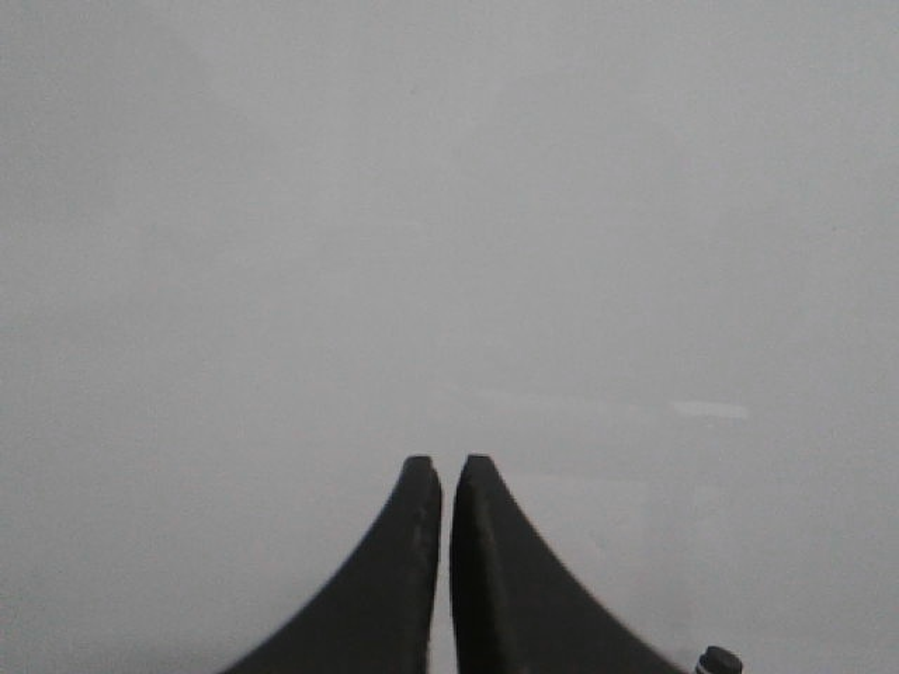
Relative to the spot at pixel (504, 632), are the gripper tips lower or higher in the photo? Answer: Higher
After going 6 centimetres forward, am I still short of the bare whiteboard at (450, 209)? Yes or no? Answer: Yes
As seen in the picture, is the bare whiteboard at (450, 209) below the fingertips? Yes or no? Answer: No
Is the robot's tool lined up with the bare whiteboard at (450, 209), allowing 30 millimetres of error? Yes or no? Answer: Yes
